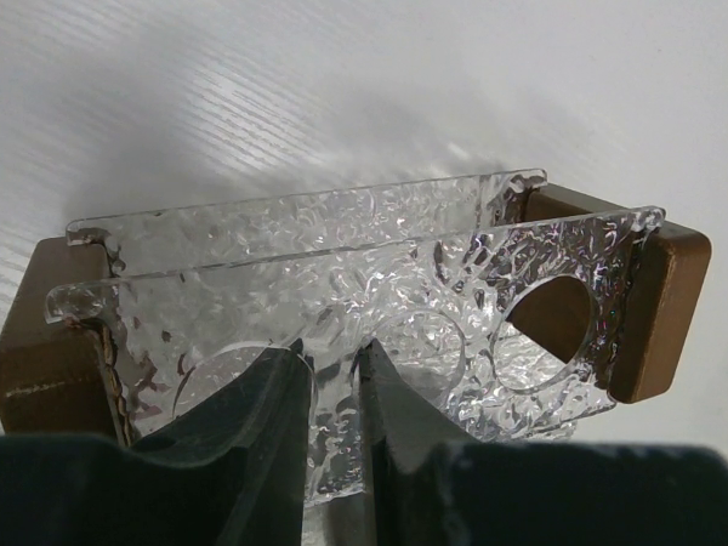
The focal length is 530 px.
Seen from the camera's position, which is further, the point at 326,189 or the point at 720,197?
the point at 720,197

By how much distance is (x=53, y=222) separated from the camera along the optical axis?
173 millimetres

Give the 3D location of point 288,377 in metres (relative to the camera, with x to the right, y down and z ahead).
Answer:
(-0.016, 0.022, 0.107)

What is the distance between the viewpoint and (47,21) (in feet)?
0.511

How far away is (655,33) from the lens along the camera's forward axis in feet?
0.779

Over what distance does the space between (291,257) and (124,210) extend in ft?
0.294

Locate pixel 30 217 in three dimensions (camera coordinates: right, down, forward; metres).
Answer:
(-0.110, -0.018, 0.170)

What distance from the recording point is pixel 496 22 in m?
0.208

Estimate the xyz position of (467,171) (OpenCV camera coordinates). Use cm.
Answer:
(4.4, -4.3, 22.5)

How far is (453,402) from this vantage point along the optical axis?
160 mm

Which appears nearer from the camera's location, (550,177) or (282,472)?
(282,472)

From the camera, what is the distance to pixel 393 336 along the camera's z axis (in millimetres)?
140

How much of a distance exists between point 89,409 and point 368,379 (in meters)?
0.057

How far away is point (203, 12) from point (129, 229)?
0.245ft

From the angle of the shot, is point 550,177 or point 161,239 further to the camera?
point 550,177

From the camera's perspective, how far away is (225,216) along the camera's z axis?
6.77 inches

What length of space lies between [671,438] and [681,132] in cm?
19.9

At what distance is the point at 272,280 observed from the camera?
120 mm

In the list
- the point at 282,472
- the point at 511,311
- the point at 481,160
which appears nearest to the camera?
the point at 282,472

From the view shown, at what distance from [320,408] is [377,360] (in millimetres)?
30

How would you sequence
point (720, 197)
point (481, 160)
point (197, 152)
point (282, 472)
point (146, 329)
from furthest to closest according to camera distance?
1. point (720, 197)
2. point (481, 160)
3. point (197, 152)
4. point (146, 329)
5. point (282, 472)

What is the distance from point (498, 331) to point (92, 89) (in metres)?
0.147

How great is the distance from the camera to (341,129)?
7.84 inches
